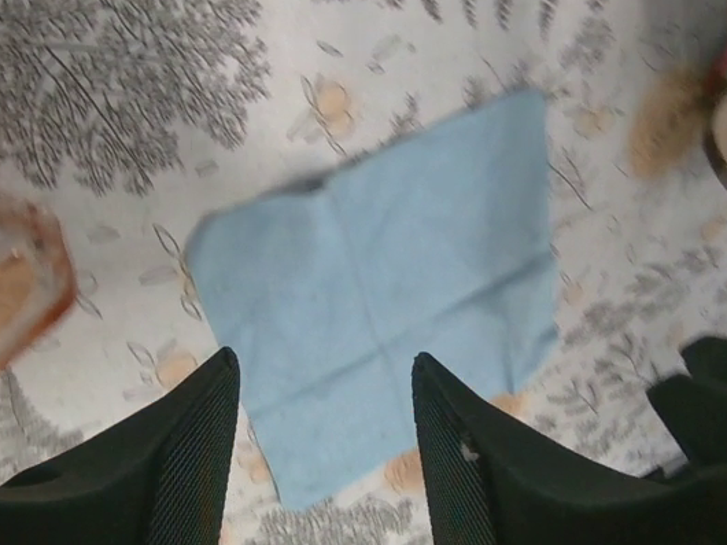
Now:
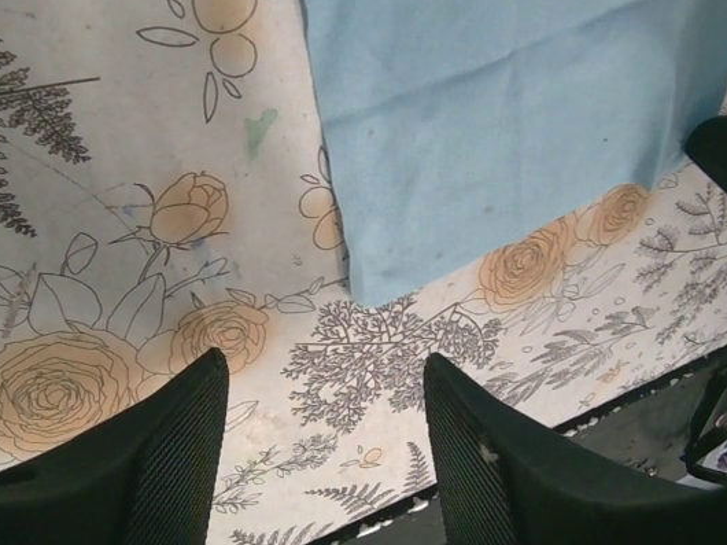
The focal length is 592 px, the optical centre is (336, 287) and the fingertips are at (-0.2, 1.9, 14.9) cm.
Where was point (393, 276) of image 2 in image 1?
[314, 488]
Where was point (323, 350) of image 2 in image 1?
[267, 542]
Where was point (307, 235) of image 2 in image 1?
[245, 477]
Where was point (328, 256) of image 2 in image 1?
[262, 486]
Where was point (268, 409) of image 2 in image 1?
out of view
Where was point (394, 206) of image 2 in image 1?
[307, 449]
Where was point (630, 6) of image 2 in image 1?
[466, 300]
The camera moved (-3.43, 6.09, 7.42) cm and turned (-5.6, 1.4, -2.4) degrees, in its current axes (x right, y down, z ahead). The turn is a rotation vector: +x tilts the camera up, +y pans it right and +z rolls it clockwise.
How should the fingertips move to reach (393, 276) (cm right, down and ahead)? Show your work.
In image 1: (314, 488)
Lens distortion: small
Without the rotation = (314, 488) rotated by (5.6, -1.4, 2.4) degrees = (293, 424)
Disparity in y = 424 - 276 = 148 px
Pixels from centre = 424 - 287 = 137 px
Depth = (focal length * move down - pixels from centre * move ahead) / disparity = (592 * 6.09 - 137 * 7.42) / 148 = (3605.28 - 1016.54) / 148 = 2588.74 / 148 = 17.5 cm
Right of the camera = (x - centre x) * depth / focal length = (393 - 336) * 17.5 / 592 = 1.7 cm
Down from the camera = (y - centre y) * depth / focal length = (276 - 287) * 17.5 / 592 = -0.3 cm
Offset = (right, down, depth) - fingertips = (1.7, -0.3, 17.5) - (-0.2, 1.9, 14.9) = (1.9, -2.2, 2.6) cm
Is that point where the fingertips would close? no
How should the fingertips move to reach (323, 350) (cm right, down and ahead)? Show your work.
In image 1: (267, 542)
Lens distortion: small
Without the rotation = (267, 542) rotated by (5.6, -1.4, 2.4) degrees = (246, 473)
Disparity in y = 473 - 350 = 123 px
Pixels from centre = 473 - 287 = 186 px
Depth = (focal length * move down - pixels from centre * move ahead) / disparity = (592 * 6.09 - 186 * 7.42) / 123 = (3605.28 - 1380.12) / 123 = 2225.16 / 123 = 18.1 cm
Right of the camera = (x - centre x) * depth / focal length = (323 - 336) * 18.1 / 592 = -0.4 cm
Down from the camera = (y - centre y) * depth / focal length = (350 - 287) * 18.1 / 592 = 1.9 cm
Offset = (right, down, depth) - fingertips = (-0.4, 1.9, 18.1) - (-0.2, 1.9, 14.9) = (-0.2, 0.0, 3.2) cm
Is that point where the fingertips would close? no
